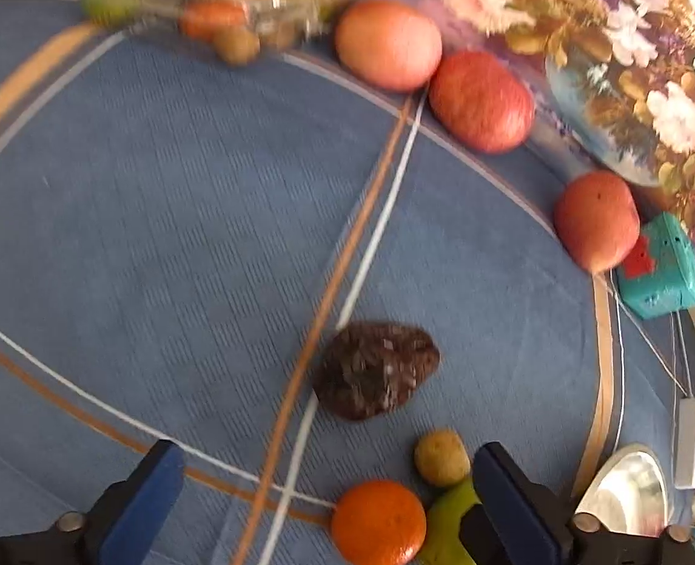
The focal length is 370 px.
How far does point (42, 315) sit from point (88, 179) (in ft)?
0.21

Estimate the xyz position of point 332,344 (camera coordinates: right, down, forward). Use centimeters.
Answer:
(-0.5, 2.2, 13.2)

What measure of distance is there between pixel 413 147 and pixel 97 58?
8.00 inches

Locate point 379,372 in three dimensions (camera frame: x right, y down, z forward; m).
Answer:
(0.011, 0.030, 0.124)

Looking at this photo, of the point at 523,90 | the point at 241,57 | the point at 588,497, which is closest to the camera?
the point at 588,497

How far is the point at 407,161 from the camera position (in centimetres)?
20.9

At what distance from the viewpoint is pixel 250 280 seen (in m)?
0.15

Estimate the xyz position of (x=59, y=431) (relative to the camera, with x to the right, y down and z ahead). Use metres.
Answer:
(-0.104, 0.050, 0.096)

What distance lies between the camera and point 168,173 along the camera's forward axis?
15.0 cm

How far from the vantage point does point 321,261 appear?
164 millimetres

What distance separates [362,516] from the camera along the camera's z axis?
111mm

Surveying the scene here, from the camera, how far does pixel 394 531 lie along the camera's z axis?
108 millimetres

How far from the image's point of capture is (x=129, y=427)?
0.11 metres

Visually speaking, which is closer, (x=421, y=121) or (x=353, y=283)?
(x=353, y=283)

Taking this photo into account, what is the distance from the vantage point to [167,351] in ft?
0.41

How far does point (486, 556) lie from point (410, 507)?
3.5 cm

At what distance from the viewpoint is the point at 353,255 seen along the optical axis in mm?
172

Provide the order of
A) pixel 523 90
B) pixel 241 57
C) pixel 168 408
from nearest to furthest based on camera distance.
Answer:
pixel 168 408 < pixel 241 57 < pixel 523 90

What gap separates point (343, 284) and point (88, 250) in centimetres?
11.1

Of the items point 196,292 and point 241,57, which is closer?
point 196,292

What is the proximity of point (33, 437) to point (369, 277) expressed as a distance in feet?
0.52

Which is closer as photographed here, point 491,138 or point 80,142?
point 80,142

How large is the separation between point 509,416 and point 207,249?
171 millimetres
